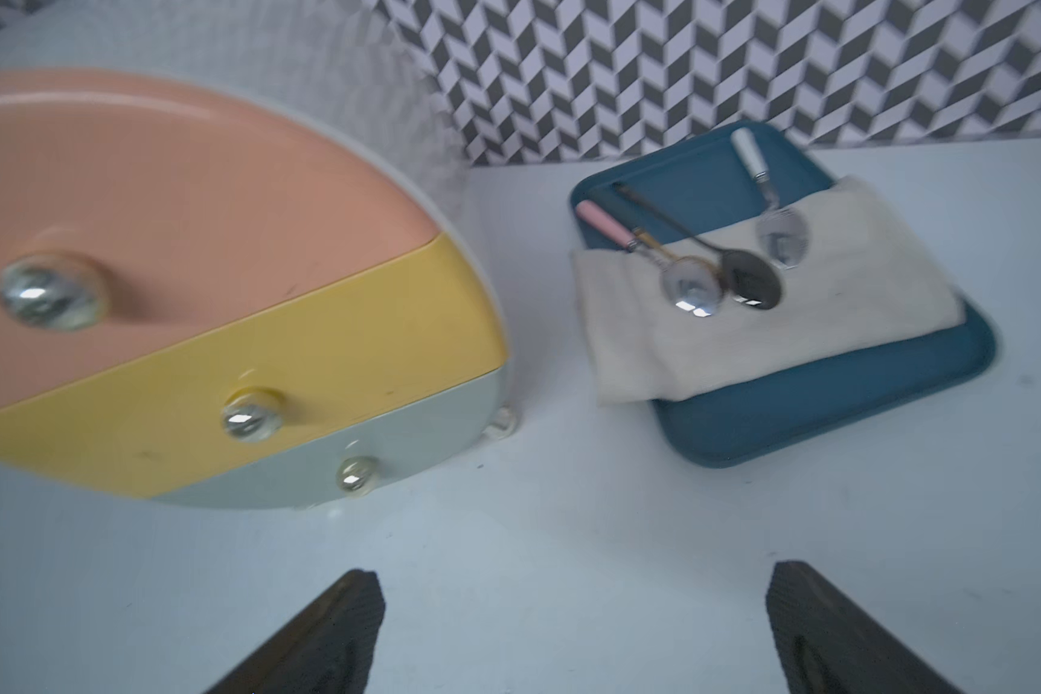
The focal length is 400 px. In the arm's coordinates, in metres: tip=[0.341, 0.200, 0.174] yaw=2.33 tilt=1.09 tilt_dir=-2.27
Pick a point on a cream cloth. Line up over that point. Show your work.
Cream cloth: pixel (818, 302)
Where the gripper would land: (613, 622)
Gap right in the picture ≈ 0.164 m
Gap up in the picture ≈ 0.180 m
Picture right, in the arm's axes = (cos(yaw), sin(yaw)) = (cos(2.33), sin(2.33)) = (-0.688, 0.725)
Picture up, in the arm's axes = (-sin(yaw), cos(yaw)) = (-0.725, -0.688)
Move = gap right × picture right + gap up × picture up = 0.164 × (-0.688, 0.725) + 0.180 × (-0.725, -0.688) = (-0.243, -0.005) m
Target = tip + move = (0.341, 0.200) + (-0.243, -0.005) = (0.098, 0.195) m
Length of the move = √((-0.243)² + (-0.005)²) = 0.243 m
Lined up to begin with (within 0.02 m)? 0.243 ≥ 0.02, so no
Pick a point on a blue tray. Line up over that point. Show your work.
Blue tray: pixel (818, 395)
Where the gripper would land: (613, 622)
Gap right in the picture ≈ 0.144 m
Gap up in the picture ≈ 0.117 m
Picture right, in the arm's axes = (cos(yaw), sin(yaw)) = (cos(2.33), sin(2.33)) = (-0.688, 0.725)
Picture up, in the arm's axes = (-sin(yaw), cos(yaw)) = (-0.725, -0.688)
Move = gap right × picture right + gap up × picture up = 0.144 × (-0.688, 0.725) + 0.117 × (-0.725, -0.688) = (-0.184, 0.024) m
Target = tip + move = (0.341, 0.200) + (-0.184, 0.024) = (0.157, 0.224) m
Length of the move = √((-0.184)² + 0.024²) = 0.186 m
Lined up to begin with (within 0.02 m)? 0.186 ≥ 0.02, so no
